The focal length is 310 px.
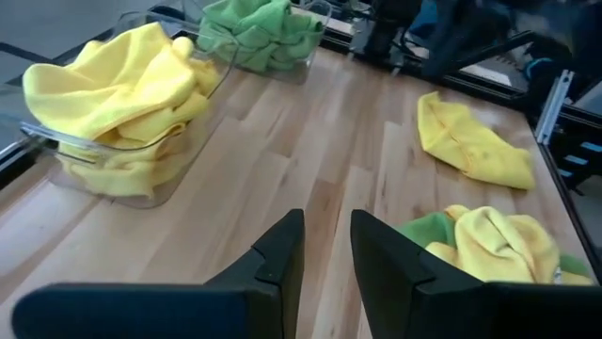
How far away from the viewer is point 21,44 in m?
1.889

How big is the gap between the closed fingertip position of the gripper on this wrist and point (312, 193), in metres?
0.304

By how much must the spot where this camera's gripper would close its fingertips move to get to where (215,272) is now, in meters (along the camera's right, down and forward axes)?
(-0.101, 0.086, 0.208)

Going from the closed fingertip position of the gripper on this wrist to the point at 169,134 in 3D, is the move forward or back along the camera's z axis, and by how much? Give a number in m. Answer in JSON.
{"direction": "forward", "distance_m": 0.191}

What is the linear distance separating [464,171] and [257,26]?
1.399ft

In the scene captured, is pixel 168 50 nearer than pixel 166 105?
No

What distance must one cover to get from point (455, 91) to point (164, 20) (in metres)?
0.632

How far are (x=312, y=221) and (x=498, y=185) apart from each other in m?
0.338

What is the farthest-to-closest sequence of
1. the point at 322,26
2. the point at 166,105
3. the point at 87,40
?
the point at 87,40 > the point at 322,26 > the point at 166,105

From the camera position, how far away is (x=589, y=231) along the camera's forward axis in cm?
47.0

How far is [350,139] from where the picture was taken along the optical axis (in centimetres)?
50.5

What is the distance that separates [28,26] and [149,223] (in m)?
2.591

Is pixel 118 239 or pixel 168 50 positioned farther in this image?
pixel 168 50

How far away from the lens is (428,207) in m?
0.439

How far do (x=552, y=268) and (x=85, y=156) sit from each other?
1.651 ft

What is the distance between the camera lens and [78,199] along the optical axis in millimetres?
339

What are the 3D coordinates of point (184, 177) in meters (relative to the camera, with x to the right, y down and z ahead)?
(-0.151, 0.007, 0.389)

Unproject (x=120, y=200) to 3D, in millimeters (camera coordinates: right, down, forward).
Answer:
(-209, 32, 348)

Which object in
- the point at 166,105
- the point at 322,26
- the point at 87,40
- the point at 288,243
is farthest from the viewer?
the point at 87,40

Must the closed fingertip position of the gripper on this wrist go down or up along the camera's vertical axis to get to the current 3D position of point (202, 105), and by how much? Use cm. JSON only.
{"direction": "up", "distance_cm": 9.1}

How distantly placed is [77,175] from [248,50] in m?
0.349

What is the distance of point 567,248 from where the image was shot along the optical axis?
0.439 meters

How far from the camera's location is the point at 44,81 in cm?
29.1

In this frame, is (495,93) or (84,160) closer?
(84,160)

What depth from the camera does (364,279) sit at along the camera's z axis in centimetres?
8.9

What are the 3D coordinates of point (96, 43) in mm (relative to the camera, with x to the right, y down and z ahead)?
(-246, -153, 359)

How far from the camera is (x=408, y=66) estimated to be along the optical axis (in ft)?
2.267
